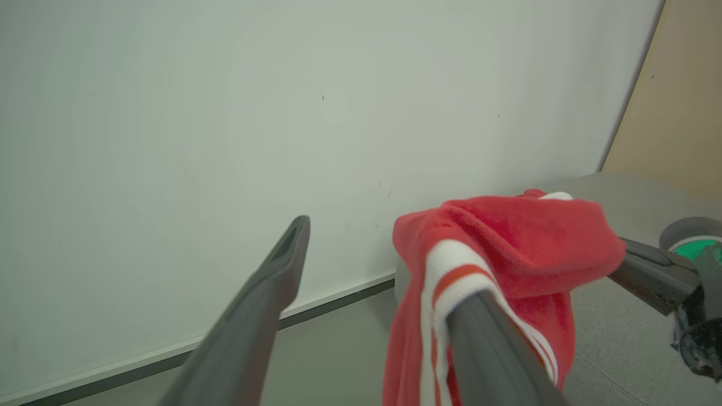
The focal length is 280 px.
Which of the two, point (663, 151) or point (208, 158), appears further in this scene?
point (663, 151)

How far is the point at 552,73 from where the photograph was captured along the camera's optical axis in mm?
851

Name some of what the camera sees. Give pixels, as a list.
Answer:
- striped hem (450, 271)

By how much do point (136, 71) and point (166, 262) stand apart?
33.5 cm

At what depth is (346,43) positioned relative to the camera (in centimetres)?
52.1

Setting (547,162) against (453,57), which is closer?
(453,57)

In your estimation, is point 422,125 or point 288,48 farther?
point 422,125

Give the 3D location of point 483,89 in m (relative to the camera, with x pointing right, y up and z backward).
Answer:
(0.331, 0.344, -0.743)

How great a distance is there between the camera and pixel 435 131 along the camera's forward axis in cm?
72.6

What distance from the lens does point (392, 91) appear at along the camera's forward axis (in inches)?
24.16

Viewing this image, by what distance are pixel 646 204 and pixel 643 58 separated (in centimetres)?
86.4

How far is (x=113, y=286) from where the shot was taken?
1.581 ft

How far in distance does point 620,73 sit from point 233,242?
1.577 metres

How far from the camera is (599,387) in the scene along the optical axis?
1.139ft

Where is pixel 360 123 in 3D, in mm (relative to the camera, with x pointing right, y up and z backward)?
(-4, 203, -609)

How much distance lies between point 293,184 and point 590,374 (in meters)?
0.591

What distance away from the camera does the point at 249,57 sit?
17.86 inches

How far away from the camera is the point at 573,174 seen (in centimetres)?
125.9
